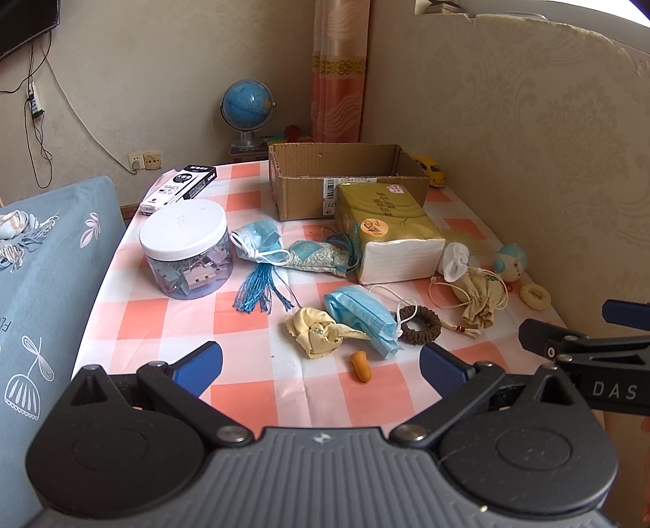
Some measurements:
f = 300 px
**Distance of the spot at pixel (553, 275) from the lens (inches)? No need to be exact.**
13 in from the camera.

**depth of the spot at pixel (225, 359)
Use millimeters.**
About 257 mm.

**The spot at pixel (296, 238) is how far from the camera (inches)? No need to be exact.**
Maybe 16 in.

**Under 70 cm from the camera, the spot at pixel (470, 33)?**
Yes.

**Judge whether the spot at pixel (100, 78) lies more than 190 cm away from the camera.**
No.

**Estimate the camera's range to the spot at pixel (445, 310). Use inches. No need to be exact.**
Roughly 12 in.

